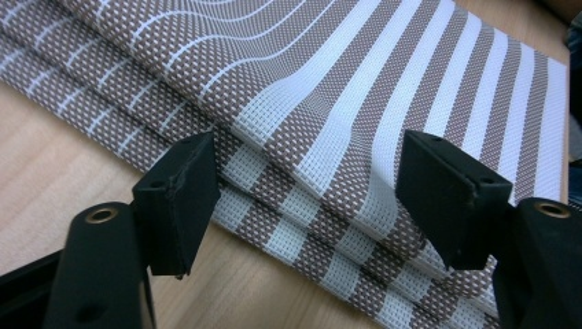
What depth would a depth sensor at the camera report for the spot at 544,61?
22.4 cm

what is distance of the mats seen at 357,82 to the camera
15.6 cm

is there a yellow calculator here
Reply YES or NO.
NO

